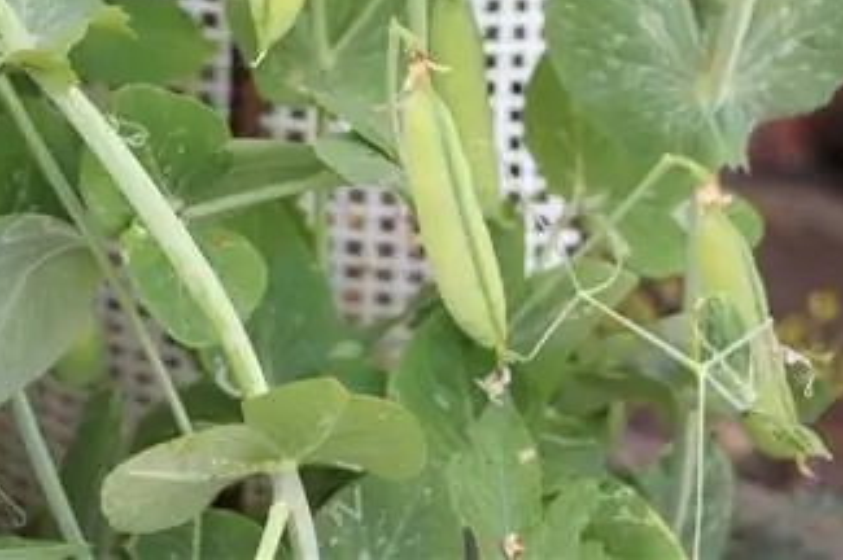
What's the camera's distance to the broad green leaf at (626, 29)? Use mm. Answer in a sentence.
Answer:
The broad green leaf at (626, 29) sits about 778 millimetres away.
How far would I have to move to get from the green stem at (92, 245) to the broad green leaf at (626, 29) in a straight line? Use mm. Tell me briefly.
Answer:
roughly 144 millimetres
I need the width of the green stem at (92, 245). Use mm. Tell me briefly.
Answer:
Just about 3 millimetres.
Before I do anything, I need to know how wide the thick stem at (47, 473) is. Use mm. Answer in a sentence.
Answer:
I'd estimate 5 millimetres.
